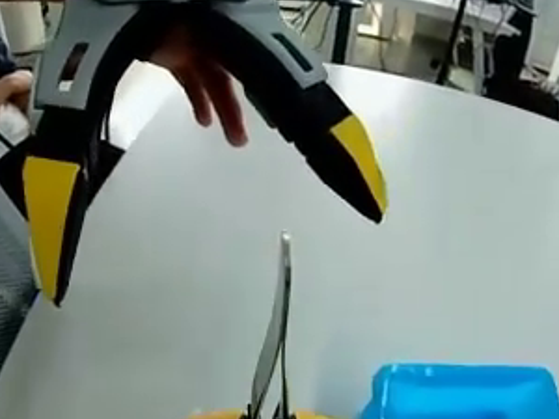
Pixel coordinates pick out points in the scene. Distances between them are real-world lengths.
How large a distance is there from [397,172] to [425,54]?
256.7 centimetres

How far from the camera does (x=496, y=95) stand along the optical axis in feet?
6.468

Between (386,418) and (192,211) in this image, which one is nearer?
(386,418)

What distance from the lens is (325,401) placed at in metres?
0.221

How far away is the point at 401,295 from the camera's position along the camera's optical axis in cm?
29.3

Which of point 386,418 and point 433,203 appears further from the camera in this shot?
point 433,203

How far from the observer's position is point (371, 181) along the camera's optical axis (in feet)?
0.581

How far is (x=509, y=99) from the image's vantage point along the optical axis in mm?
1886

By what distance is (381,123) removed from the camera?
51.0 cm

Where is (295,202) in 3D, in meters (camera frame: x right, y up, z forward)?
(0.015, 0.007, 0.365)

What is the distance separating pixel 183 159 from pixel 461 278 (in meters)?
0.295

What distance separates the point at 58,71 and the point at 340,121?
0.402ft

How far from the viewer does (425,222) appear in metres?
0.363

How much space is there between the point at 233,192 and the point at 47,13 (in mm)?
3674

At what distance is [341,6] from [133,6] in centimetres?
83.4

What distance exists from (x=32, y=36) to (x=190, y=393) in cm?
389.0

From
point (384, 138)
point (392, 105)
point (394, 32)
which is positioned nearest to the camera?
point (384, 138)

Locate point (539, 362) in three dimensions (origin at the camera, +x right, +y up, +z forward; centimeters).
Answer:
(21.0, -11.8, 24.8)

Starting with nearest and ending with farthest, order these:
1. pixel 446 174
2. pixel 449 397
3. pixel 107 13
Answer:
1. pixel 107 13
2. pixel 449 397
3. pixel 446 174

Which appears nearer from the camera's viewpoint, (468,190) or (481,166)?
(468,190)

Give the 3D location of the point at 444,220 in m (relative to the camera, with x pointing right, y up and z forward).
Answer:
(0.164, -0.009, 0.368)

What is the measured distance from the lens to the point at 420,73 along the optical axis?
8.494 feet

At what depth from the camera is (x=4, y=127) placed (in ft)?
2.251
